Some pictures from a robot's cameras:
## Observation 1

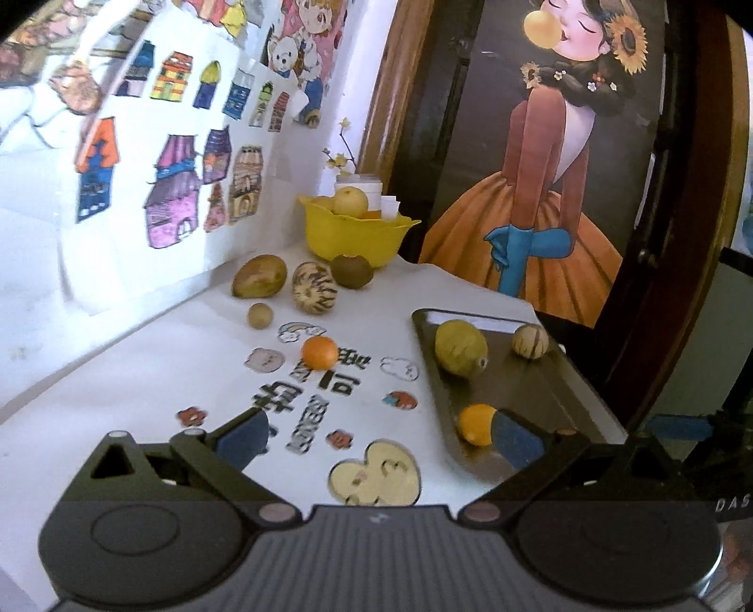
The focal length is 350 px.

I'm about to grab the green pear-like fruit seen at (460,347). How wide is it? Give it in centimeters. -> 5.5 cm.
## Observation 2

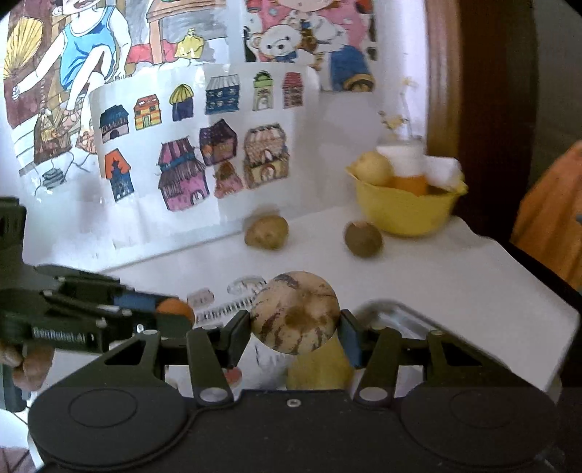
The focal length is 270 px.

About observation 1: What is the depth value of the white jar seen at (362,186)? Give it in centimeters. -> 53.0 cm.
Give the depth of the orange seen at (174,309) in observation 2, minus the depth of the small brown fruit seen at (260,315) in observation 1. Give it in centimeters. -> -16.0 cm.
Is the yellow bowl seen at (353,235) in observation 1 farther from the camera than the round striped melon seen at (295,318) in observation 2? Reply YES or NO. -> YES.
